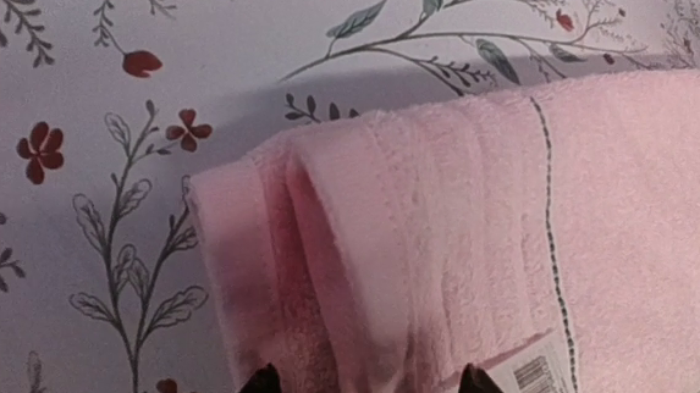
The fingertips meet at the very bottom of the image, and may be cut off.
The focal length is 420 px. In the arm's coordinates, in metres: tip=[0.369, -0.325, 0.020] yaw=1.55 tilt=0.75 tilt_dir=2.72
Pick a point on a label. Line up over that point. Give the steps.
Label: pixel (532, 376)
Spot straight below the gripper: (370, 386)
Error right in the picture ~ 0.050 m
Error up in the picture ~ -0.004 m
Picture right, in the arm's axes = (cos(yaw), sin(yaw)) = (cos(1.55), sin(1.55)) = (0.021, 1.000)
Picture up, in the arm's axes = (-sin(yaw), cos(yaw)) = (-1.000, 0.021)
Move = error right * picture right + error up * picture up = 0.050 * (0.021, 1.000) + (-0.004) * (-1.000, 0.021) = (0.005, 0.050) m
Goal = tip + move = (0.369, -0.325) + (0.005, 0.050) = (0.374, -0.275) m
Length of the move = sqrt(0.005**2 + 0.050**2) = 0.050 m
Lined up to begin with (within 0.02 m)? 0.050 >= 0.02, so no
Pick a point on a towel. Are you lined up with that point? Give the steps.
Towel: pixel (387, 249)
Spot straight below the gripper: (370, 386)
Error right in the picture ~ 0.000 m
Error up in the picture ~ 0.034 m
Picture right, in the arm's axes = (cos(yaw), sin(yaw)) = (cos(1.55), sin(1.55)) = (0.021, 1.000)
Picture up, in the arm's axes = (-sin(yaw), cos(yaw)) = (-1.000, 0.021)
Move = error right * picture right + error up * picture up = 0.000 * (0.021, 1.000) + 0.034 * (-1.000, 0.021) = (-0.034, 0.001) m
Goal = tip + move = (0.369, -0.325) + (-0.034, 0.001) = (0.335, -0.324) m
Length of the move = sqrt((-0.034)**2 + 0.001**2) = 0.034 m
Lined up (within 0.02 m)? 0.034 >= 0.02, so no
